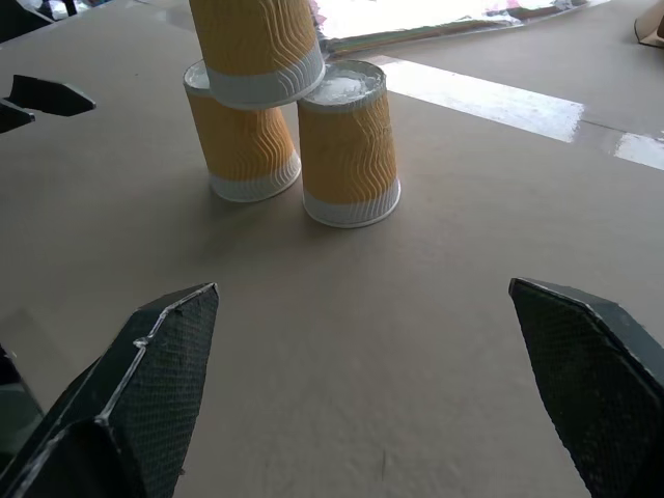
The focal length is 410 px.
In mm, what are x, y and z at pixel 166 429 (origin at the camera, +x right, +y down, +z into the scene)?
(-28, 31, 70)

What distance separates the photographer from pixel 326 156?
246mm

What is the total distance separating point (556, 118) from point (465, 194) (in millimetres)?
112

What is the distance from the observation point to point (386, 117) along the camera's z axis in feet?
0.792

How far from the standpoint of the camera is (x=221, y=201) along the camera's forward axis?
12.01 inches

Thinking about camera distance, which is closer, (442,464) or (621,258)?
(442,464)

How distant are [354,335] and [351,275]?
40mm

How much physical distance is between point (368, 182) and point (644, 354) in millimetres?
204

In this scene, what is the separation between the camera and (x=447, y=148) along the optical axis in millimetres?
307

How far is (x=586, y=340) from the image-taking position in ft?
0.235

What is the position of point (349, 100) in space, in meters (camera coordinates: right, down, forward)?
(0.012, -0.082, 0.220)

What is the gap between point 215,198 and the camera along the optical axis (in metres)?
0.308

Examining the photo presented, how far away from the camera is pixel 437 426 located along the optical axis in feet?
0.601

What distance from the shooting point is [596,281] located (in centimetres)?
21.6

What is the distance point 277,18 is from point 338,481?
0.714 feet

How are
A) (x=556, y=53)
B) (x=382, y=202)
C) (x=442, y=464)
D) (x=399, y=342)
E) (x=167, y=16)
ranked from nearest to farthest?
(x=442, y=464), (x=399, y=342), (x=382, y=202), (x=556, y=53), (x=167, y=16)

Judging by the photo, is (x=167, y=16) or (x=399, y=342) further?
(x=167, y=16)

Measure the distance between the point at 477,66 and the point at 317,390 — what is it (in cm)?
32.7

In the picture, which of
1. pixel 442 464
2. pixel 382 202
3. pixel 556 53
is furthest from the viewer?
pixel 556 53

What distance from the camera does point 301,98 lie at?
0.229m

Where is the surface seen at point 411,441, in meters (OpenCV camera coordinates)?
(0.037, 0.085, 0.181)

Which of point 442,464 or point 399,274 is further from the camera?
point 399,274
